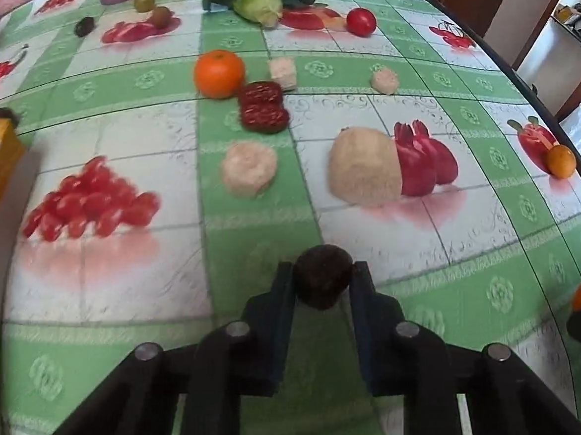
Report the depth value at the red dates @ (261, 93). 7.1 in.
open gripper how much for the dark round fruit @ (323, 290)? 0.9 in.
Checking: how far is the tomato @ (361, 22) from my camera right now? 10.6 in.
